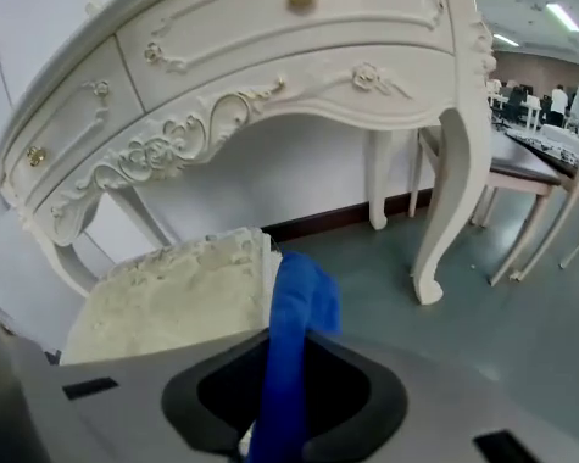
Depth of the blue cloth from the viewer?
~0.09 m
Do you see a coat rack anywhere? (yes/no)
No
